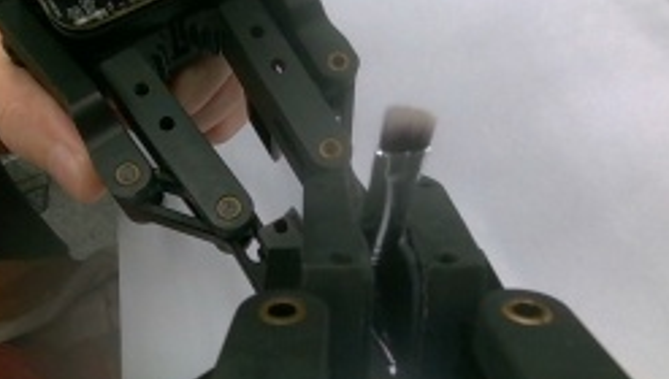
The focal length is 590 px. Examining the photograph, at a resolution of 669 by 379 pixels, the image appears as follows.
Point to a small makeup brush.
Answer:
[404,131]

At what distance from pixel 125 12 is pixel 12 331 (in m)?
0.341

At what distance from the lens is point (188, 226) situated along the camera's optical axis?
0.129 meters

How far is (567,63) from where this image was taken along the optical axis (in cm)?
27.1

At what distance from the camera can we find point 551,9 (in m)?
0.291

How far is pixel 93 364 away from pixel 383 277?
36.4 centimetres

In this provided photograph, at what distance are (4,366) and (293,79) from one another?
334 mm

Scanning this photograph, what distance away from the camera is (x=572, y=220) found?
9.18 inches

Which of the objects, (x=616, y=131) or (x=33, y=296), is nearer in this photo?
(x=616, y=131)

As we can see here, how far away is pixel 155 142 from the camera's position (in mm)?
125

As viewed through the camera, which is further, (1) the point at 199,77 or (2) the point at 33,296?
(2) the point at 33,296

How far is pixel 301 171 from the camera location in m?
0.139

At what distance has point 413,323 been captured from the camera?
80 millimetres

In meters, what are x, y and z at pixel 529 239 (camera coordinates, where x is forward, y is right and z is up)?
(0.234, 0.076, -0.020)

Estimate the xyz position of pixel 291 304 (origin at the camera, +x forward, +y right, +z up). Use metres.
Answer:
(0.072, -0.005, -0.014)

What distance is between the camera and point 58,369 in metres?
0.388

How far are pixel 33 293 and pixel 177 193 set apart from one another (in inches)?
14.91

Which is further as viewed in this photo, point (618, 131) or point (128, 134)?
point (618, 131)
